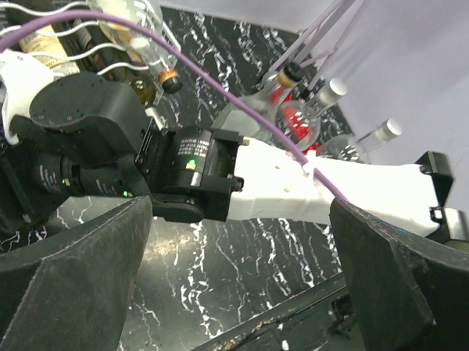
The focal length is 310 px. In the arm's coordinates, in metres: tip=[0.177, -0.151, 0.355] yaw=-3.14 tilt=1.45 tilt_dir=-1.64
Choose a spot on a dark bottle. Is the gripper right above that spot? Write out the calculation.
Dark bottle: at (63, 45)
Where the gripper would land: (111, 300)
Offset right in the picture ≈ -0.155 m
Offset up in the picture ≈ 0.324 m
Picture right, in the arm's axes = (cos(yaw), sin(yaw)) = (cos(-3.14), sin(-3.14)) = (-1.000, -0.002)
Picture up, in the arm's axes = (-sin(yaw), cos(yaw)) = (0.002, -1.000)
Move = offset right · picture right + offset up · picture up = -0.155 · (-1.000, -0.002) + 0.324 · (0.002, -1.000) = (0.156, -0.324) m
Goal = tip + move = (0.177, -0.151) + (0.156, -0.324) = (0.333, -0.475) m
Length of the move = √(0.156² + (-0.324)²) = 0.360 m
Lined up (within 0.02 m)? 0.360 ≥ 0.02, so no
